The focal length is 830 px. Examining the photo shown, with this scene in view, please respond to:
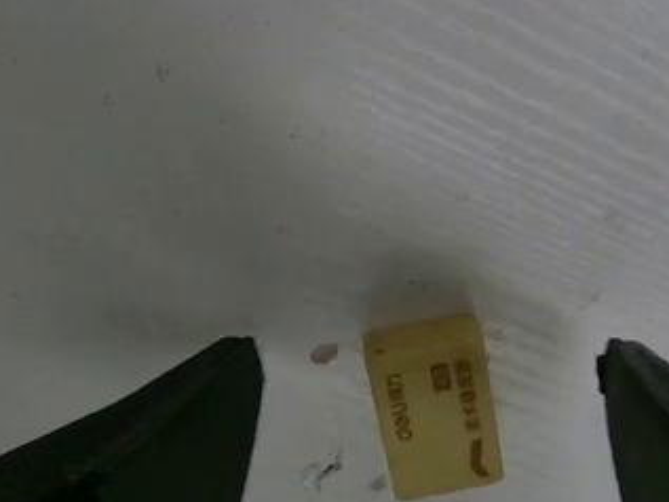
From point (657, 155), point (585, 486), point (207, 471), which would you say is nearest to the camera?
point (207, 471)

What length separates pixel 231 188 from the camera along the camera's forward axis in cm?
14.9

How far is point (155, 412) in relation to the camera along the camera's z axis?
4.29 inches

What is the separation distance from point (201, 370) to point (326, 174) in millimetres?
42

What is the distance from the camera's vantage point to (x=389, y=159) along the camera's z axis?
14.7 centimetres

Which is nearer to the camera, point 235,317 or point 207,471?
point 207,471

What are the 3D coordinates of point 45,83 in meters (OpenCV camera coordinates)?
(-0.047, -0.027, 0.144)

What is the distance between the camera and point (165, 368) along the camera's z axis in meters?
0.163

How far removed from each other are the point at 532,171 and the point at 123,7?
0.074m

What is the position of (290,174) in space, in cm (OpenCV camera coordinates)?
(-0.7, -1.3, 14.8)

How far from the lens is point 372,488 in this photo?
0.173 meters

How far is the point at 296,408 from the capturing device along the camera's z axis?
0.166 metres

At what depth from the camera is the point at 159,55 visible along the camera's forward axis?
142 mm

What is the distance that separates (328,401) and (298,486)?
0.021 m

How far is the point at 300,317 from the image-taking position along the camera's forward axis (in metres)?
0.158

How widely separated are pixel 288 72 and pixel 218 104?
1.3cm

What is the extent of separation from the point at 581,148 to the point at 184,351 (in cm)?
8.3

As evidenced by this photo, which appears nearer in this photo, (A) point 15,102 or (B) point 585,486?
(A) point 15,102

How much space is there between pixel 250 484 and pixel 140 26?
91 mm

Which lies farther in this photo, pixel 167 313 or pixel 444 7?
pixel 167 313

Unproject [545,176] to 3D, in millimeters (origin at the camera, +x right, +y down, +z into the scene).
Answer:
(38, -14, 147)

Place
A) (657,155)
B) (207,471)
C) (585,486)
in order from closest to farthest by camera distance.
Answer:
(207,471)
(657,155)
(585,486)

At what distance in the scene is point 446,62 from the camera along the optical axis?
0.140m
